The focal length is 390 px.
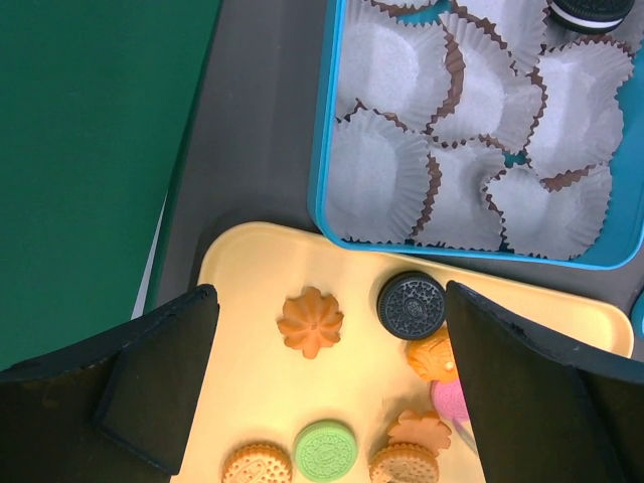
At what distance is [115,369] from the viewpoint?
8.0cm

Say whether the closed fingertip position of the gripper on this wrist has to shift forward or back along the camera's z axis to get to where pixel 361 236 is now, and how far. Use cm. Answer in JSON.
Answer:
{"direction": "forward", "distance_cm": 8.7}

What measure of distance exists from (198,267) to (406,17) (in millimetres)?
190

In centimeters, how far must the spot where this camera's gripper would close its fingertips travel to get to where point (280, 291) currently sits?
11.0

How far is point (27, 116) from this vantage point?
0.663ft

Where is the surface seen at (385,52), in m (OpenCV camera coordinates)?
(0.035, -0.114, 0.235)

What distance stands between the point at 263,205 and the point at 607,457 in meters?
0.209

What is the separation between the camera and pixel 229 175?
0.785ft

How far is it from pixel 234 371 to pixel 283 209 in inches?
4.41

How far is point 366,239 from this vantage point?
0.232 metres

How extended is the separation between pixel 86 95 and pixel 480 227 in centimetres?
23.5

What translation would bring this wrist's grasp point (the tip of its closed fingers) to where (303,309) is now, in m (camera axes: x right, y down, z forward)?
(-0.016, 0.024, 0.102)

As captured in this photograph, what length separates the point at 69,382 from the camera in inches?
2.61

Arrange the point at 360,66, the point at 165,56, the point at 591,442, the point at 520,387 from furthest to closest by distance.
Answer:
the point at 360,66
the point at 165,56
the point at 520,387
the point at 591,442

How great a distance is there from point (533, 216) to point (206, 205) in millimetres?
207

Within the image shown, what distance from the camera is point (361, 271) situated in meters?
0.258

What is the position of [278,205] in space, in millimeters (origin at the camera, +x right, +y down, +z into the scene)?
(-31, -23, 246)

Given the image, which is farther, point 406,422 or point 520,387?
point 406,422

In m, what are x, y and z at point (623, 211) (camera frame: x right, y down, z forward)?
(0.176, -0.018, 0.231)

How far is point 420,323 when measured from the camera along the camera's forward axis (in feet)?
0.839

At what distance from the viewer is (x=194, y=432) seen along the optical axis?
26.3 cm

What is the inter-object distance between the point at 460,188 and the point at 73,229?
0.227 meters

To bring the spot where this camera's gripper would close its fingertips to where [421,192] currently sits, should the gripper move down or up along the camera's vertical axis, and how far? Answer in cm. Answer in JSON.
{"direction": "up", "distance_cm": 4.8}

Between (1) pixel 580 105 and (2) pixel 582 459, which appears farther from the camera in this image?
(1) pixel 580 105

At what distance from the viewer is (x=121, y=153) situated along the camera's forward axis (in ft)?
0.691

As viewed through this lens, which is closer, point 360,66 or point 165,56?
point 165,56

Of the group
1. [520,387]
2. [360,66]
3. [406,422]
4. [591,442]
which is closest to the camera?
[591,442]
